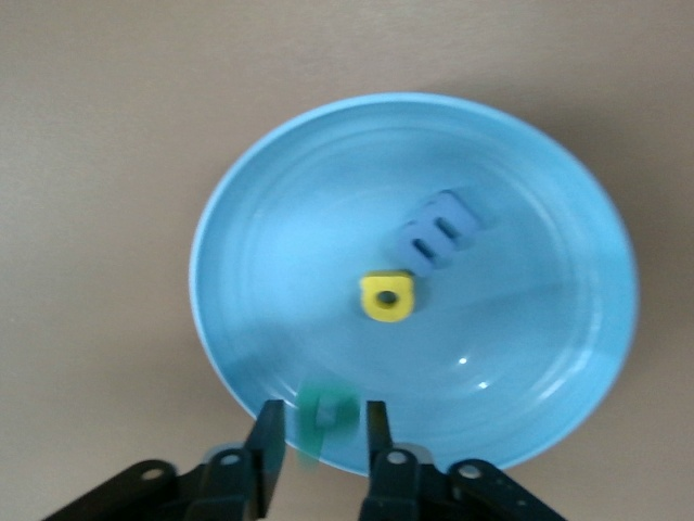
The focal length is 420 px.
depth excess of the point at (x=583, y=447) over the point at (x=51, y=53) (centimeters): 4
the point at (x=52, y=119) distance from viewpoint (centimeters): 20
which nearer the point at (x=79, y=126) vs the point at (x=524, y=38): point at (x=524, y=38)
